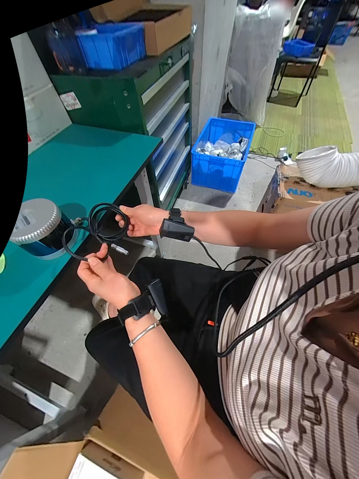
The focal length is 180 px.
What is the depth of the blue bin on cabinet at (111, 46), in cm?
63.6
